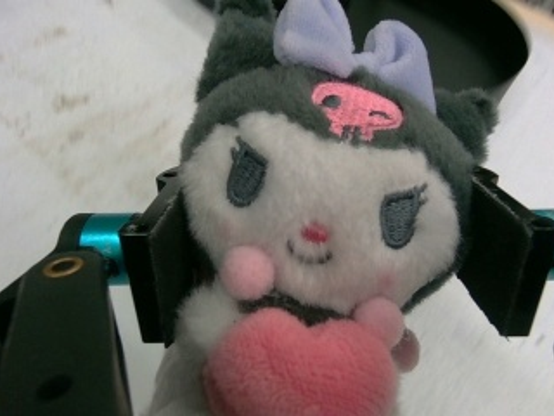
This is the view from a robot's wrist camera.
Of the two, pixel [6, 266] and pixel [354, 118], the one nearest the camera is pixel [354, 118].
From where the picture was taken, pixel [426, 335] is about 17.3cm away.
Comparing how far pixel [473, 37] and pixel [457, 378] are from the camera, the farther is pixel [473, 37].
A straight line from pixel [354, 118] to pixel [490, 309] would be 5.6cm long.
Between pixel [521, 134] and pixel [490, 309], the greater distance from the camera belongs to pixel [521, 134].
